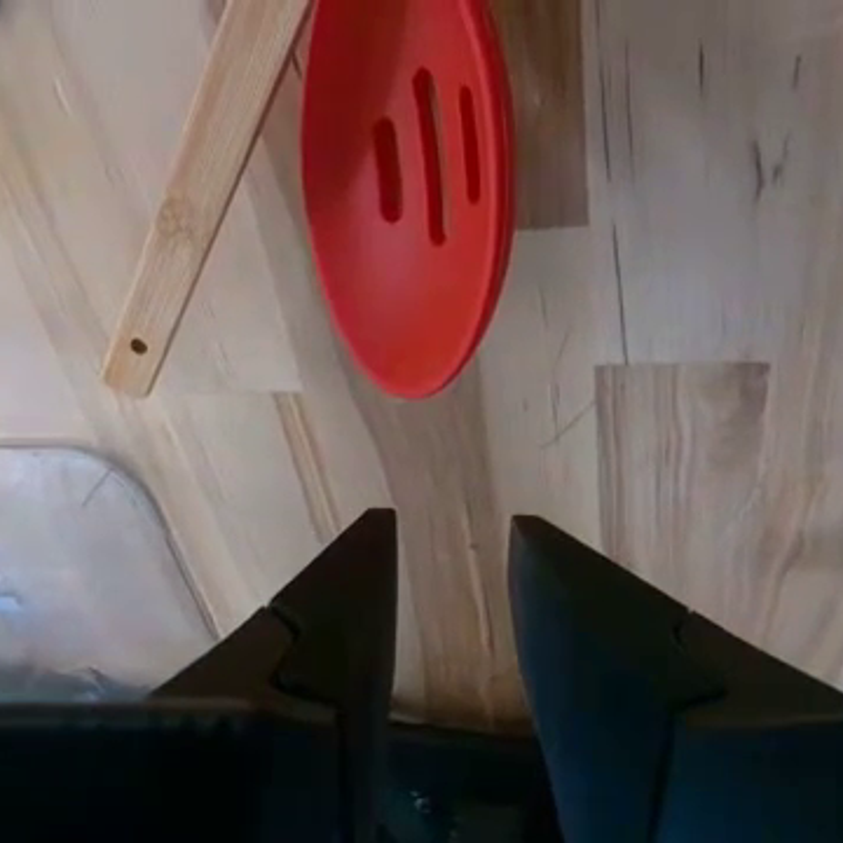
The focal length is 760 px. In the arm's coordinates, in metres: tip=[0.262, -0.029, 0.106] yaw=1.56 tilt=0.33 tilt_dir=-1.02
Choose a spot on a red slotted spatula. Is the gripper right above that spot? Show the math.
Red slotted spatula: at (410, 190)
Spot straight below the gripper: (547, 303)
Gap right in the image ≈ -0.030 m
Gap up in the image ≈ 0.033 m
Image right, in the arm's axes = (cos(yaw), sin(yaw)) = (cos(1.56), sin(1.56)) = (0.011, 1.000)
Image up, in the arm's axes = (-sin(yaw), cos(yaw)) = (-1.000, 0.011)
Move = gap right × image right + gap up × image up = -0.030 × (0.011, 1.000) + 0.033 × (-1.000, 0.011) = (-0.033, -0.030) m
New position = tip + move = (0.262, -0.029) + (-0.033, -0.030) = (0.229, -0.059) m
Distance to move = √((-0.033)² + (-0.030)²) = 0.045 m
Lined up (within 0.02 m)? 0.045 ≥ 0.02, so no
